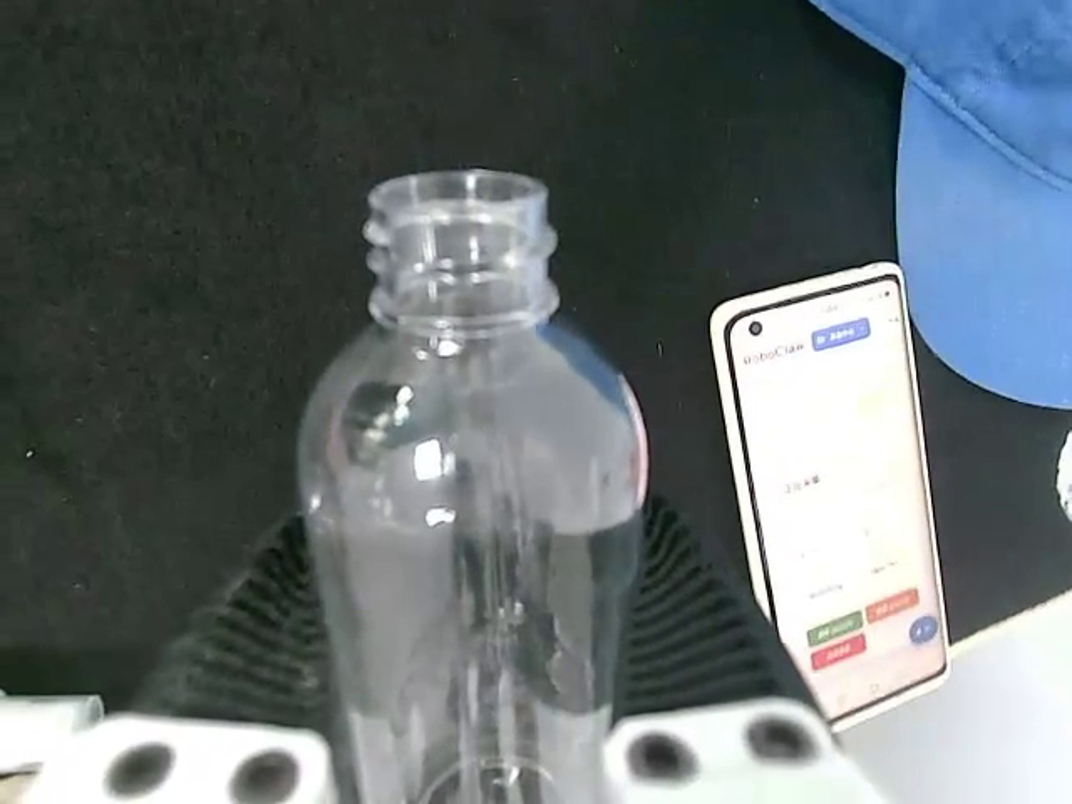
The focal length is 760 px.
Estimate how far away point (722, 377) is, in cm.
24.7
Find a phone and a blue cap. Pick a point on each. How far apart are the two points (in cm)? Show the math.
Phone: at (813, 355), depth ≈ 25.5 cm
Blue cap: at (984, 151), depth ≈ 26.2 cm
Difference across the image ≈ 9.3 cm
Depth difference = 26.2 - 25.5 = 0.7 cm
Total distance = √(difference across the image² + depth difference²) = √(9.3² + 0.7²) = 9.3 cm
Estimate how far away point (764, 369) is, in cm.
25.1
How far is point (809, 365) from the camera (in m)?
0.255
